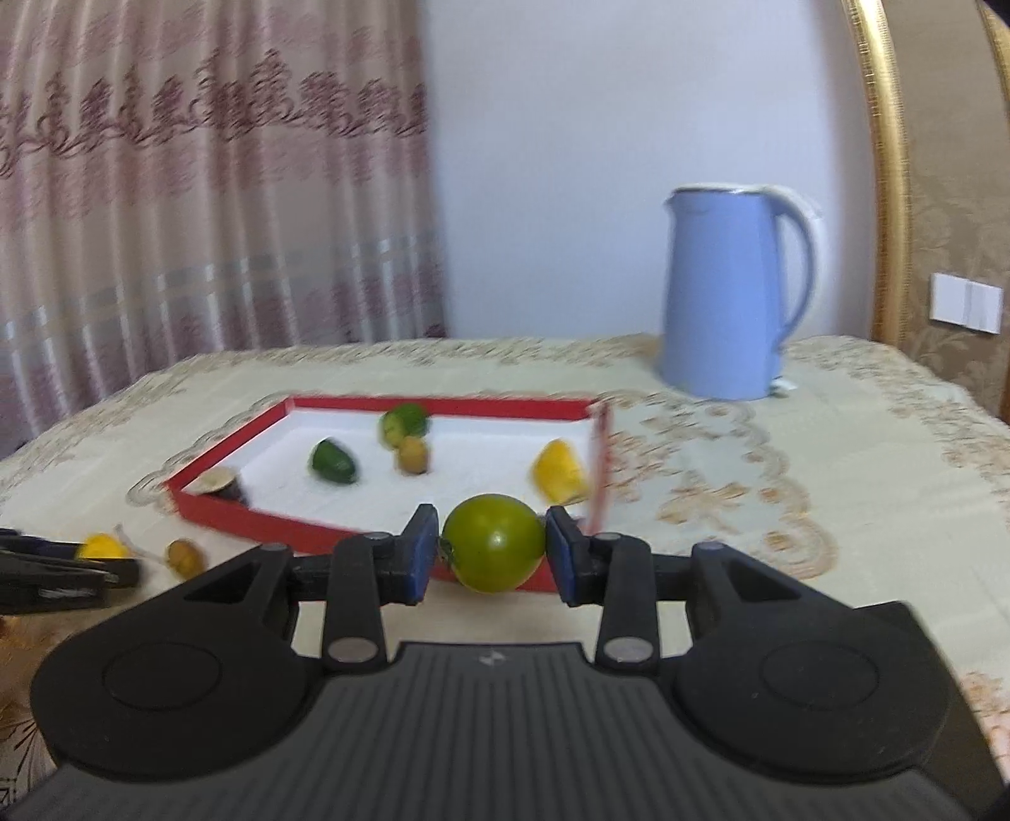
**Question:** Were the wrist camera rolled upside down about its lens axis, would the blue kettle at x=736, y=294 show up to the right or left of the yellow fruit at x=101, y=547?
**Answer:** Left.

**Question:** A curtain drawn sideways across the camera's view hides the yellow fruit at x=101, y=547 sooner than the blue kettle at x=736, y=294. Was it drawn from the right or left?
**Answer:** Left.

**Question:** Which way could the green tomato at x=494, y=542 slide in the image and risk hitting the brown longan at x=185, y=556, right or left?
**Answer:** Left.

